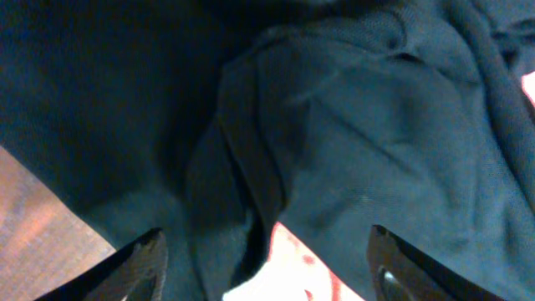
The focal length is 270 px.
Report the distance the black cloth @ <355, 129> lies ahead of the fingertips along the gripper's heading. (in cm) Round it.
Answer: 6 centimetres
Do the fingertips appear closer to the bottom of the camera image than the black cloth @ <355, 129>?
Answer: Yes
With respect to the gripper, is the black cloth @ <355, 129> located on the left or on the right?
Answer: Right
